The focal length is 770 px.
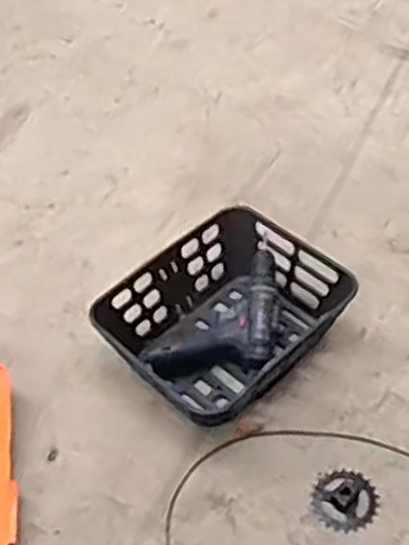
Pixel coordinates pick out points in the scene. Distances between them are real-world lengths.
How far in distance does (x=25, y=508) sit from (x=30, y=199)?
2.050 ft

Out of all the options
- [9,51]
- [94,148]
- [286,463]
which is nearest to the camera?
[286,463]

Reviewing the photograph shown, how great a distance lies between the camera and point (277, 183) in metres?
1.44

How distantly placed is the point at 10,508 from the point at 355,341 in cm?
55.7

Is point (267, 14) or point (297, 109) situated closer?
point (297, 109)

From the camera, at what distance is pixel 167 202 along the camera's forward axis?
1.42 m

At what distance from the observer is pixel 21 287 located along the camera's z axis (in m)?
1.31

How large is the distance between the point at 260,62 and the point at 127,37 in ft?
1.05

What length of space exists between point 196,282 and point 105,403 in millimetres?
241

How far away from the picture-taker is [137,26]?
5.958ft

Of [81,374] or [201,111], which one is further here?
[201,111]

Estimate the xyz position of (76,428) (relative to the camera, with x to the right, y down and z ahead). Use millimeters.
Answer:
(-184, 226, 1111)

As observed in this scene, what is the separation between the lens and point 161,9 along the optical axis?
1855 mm

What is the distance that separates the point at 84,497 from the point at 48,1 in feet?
4.36

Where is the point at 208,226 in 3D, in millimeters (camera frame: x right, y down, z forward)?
(6, -72, 1226)

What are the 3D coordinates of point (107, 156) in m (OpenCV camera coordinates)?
(-0.187, -0.224, 1.525)

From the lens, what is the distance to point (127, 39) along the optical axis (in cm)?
179.1

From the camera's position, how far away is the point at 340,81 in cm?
164.2

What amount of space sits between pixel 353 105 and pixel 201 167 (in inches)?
13.85

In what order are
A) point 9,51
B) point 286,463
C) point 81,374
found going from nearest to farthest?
point 286,463, point 81,374, point 9,51

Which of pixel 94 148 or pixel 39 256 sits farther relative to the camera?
pixel 94 148

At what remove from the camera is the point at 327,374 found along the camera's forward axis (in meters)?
1.15

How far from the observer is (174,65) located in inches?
67.32
